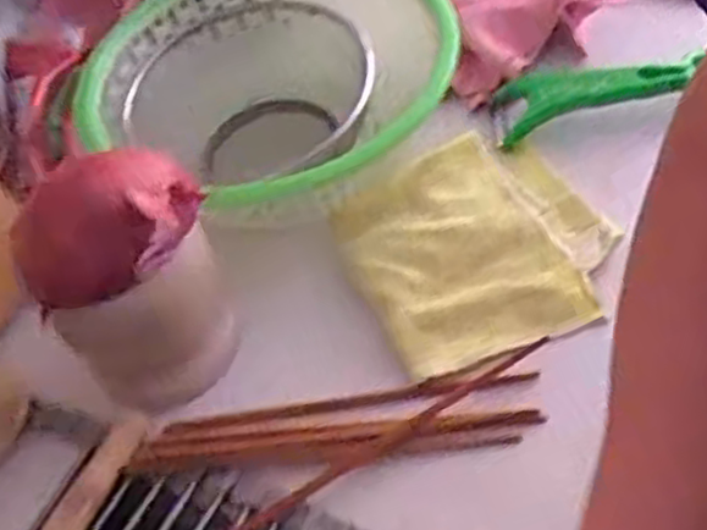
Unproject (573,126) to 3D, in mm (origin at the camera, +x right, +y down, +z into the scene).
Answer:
(161, -101, 644)

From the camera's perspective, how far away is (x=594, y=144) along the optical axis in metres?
0.631

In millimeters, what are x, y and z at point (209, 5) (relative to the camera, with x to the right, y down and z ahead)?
(-116, -211, 746)

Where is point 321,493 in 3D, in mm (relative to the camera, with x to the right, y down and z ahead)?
(-18, 133, 512)

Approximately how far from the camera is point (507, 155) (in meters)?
0.642

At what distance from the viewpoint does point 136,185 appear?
49.6 centimetres

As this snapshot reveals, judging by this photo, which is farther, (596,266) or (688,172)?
(596,266)

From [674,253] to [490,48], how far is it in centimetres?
41.2

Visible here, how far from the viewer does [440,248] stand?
600 mm

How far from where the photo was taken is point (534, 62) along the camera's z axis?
28.22 inches

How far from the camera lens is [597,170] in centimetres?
61.8

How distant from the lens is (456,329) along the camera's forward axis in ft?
1.856

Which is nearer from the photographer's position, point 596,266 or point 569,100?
point 596,266

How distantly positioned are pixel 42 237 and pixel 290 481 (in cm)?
19.3

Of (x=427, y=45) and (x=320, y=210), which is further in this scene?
(x=427, y=45)

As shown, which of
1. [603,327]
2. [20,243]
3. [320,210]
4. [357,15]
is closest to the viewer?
[20,243]

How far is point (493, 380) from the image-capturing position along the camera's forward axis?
536 mm

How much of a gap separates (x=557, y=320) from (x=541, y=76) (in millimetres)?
228

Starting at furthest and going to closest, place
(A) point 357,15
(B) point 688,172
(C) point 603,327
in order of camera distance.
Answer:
(A) point 357,15, (C) point 603,327, (B) point 688,172

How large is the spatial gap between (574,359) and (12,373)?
361 mm

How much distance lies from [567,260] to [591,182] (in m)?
0.069

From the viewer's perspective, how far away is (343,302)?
0.584 m

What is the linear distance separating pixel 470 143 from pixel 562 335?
0.177 m
